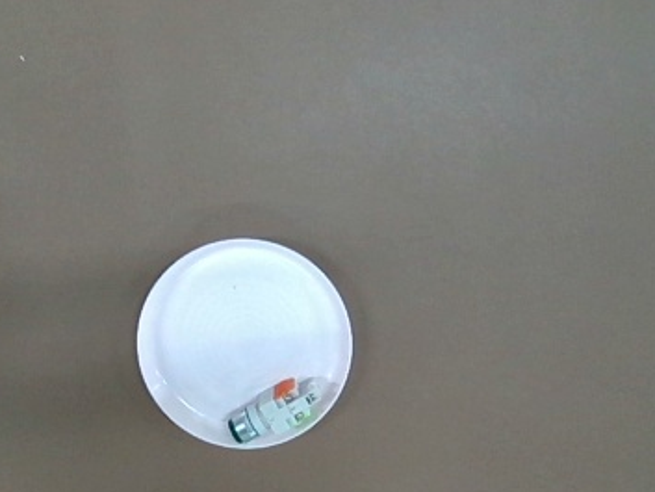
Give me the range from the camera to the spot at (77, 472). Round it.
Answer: 64 cm.
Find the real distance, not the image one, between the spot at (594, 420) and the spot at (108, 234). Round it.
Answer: 46 cm.
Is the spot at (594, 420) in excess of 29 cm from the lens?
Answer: Yep.
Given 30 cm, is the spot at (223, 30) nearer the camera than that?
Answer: Nope.
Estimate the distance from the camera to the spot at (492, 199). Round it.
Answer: 62 cm.
